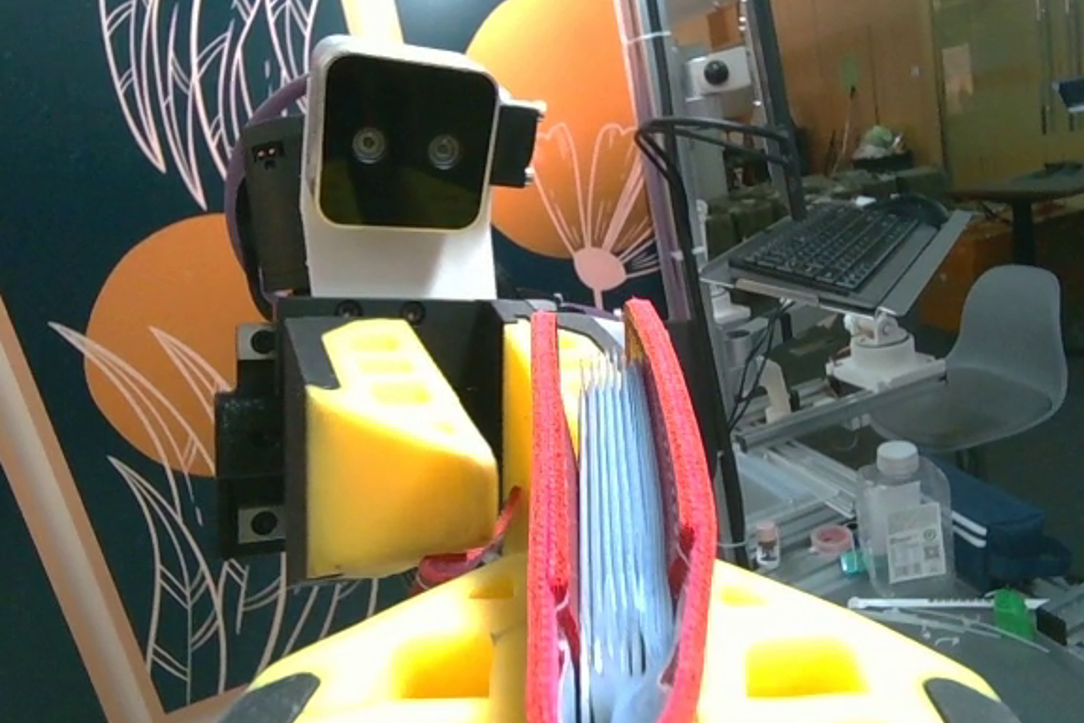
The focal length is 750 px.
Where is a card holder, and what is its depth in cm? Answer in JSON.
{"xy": [621, 546], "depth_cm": 7.4}
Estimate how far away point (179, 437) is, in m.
0.635
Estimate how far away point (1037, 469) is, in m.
2.436
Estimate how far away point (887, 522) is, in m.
0.781
